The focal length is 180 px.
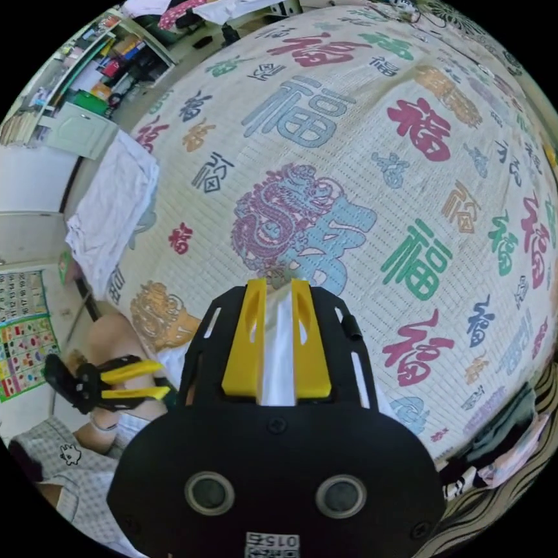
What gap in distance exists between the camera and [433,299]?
19.5 centimetres

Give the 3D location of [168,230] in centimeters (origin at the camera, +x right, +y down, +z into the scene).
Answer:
(-18.6, -8.2, 26.7)

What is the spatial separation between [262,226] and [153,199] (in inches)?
9.01

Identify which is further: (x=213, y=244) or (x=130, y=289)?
(x=130, y=289)

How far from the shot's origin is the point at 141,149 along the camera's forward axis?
25.4 cm

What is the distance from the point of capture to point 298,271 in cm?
23.0

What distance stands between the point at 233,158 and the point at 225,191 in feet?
0.181

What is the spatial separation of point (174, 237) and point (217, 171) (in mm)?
126

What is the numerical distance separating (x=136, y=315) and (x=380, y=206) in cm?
47.1

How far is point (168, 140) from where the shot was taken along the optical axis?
25.8 cm

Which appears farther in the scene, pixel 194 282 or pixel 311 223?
pixel 194 282

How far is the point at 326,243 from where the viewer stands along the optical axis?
0.220 m

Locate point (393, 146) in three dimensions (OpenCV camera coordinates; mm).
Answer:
(164, -192, 187)

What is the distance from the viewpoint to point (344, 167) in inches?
8.13

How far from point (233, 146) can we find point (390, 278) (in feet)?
0.973

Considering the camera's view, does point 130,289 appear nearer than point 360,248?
No

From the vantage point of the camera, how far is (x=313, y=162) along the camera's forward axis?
0.214 meters

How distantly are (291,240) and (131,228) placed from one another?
12.61 inches

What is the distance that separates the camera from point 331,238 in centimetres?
21.9

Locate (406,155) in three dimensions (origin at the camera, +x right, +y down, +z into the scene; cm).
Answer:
(18.1, -17.8, 18.5)

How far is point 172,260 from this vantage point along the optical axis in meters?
0.270
